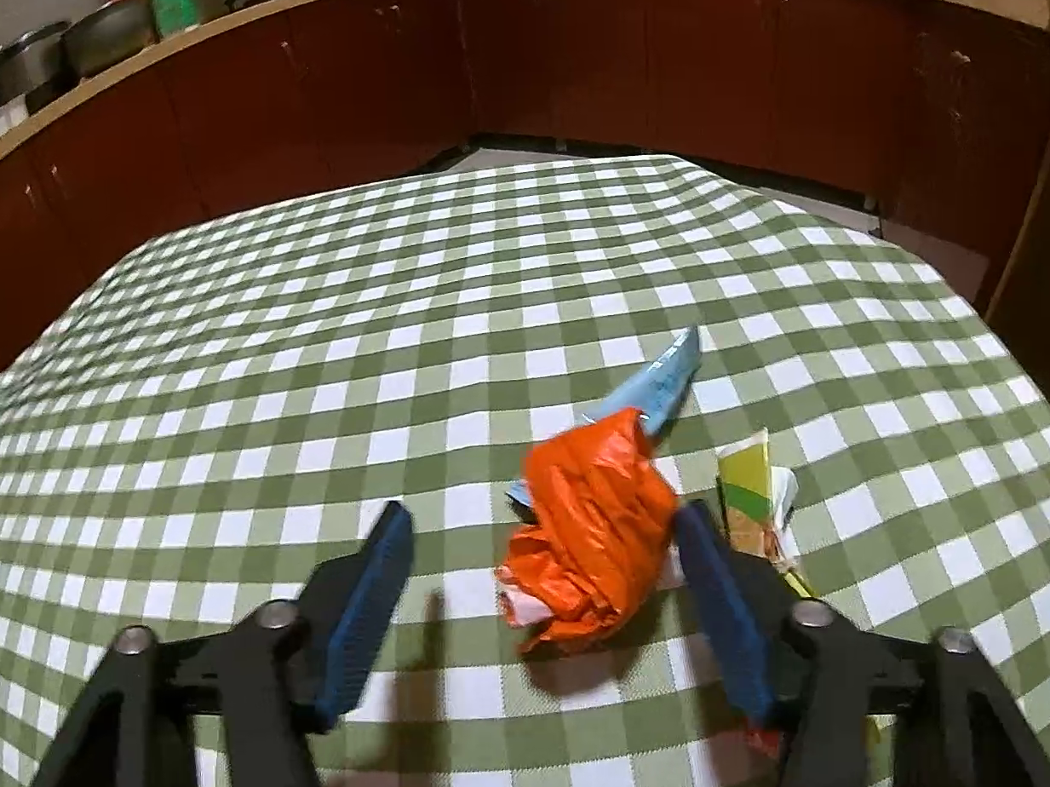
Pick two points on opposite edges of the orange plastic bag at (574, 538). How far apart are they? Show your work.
Real span ≈ 4.2 cm
Endpoints: (502, 565), (676, 501)
Span in pixels = √((676 − 502)² + (565 − 501)²) = 185 px
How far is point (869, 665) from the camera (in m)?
0.062
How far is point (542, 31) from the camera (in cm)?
144.1
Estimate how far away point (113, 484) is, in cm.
17.3
